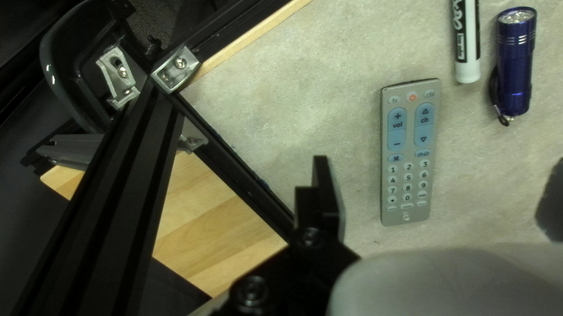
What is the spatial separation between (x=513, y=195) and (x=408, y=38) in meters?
0.237

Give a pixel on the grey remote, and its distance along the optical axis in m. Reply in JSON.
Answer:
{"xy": [410, 152], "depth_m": 0.336}

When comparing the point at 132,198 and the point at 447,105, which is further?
the point at 447,105

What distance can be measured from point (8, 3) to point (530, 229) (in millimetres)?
1021

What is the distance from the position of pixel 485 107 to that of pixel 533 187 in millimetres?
137

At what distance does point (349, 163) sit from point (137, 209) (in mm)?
221

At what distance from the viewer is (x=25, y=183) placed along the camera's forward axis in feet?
2.118

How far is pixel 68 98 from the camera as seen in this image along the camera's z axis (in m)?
0.269

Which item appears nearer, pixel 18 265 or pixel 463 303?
pixel 463 303

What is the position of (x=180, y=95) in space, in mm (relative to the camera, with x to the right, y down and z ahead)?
(-80, -50, 305)

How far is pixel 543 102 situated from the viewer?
1.141 ft

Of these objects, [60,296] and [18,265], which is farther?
[18,265]

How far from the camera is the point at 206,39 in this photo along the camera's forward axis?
0.944ft

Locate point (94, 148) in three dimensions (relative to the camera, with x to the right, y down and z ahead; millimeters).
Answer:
(-144, -7, 294)

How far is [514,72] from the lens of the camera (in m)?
0.301

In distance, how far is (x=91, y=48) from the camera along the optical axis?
0.313 metres

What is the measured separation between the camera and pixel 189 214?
0.387 m

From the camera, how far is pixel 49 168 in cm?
33.9
